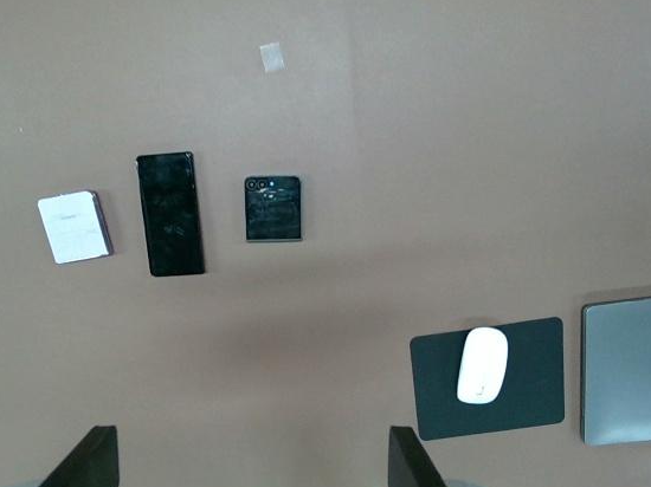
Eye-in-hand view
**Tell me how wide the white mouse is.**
roughly 5.7 cm

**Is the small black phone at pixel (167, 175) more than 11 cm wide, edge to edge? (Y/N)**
N

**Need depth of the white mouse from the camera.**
roughly 60.9 cm

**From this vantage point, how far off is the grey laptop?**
roughly 61.0 cm

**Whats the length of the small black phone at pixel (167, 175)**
roughly 15.4 cm

